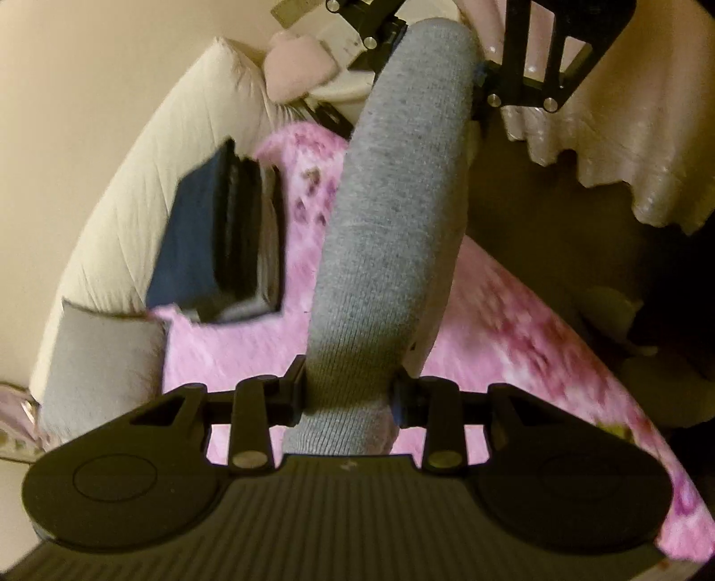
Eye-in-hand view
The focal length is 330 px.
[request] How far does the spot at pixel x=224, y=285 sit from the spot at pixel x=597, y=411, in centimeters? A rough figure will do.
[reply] 59 centimetres
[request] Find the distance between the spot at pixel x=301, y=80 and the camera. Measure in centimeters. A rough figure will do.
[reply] 74 centimetres
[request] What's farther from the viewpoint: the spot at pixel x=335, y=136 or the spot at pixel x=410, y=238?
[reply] The spot at pixel x=335, y=136
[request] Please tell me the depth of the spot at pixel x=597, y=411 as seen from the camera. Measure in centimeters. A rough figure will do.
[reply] 31 centimetres
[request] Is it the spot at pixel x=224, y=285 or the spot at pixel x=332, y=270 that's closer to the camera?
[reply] The spot at pixel x=332, y=270
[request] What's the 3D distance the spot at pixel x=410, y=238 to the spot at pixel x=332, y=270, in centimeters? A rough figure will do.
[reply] 3 centimetres
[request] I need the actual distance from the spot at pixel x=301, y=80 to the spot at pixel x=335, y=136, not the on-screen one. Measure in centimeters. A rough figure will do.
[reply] 22 centimetres
